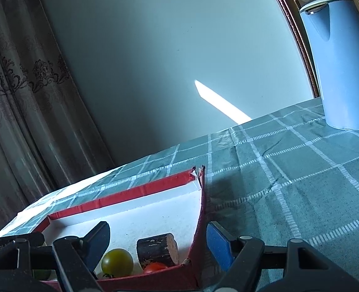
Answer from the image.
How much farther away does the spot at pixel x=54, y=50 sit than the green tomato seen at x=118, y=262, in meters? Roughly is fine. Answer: 1.02 meters
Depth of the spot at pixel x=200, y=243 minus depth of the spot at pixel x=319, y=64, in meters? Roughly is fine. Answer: -0.15 meters
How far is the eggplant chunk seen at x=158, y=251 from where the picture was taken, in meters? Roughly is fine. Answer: 0.19 meters
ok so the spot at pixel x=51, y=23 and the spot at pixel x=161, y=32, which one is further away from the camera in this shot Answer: the spot at pixel x=51, y=23
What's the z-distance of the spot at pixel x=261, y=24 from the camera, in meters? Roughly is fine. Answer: 0.85 meters
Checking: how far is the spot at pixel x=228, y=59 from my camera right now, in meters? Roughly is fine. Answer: 0.97 meters
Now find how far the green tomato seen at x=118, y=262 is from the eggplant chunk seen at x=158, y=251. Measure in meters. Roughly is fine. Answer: 0.05 meters
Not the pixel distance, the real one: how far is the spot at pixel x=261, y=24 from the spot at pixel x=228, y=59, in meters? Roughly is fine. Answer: 0.23 meters
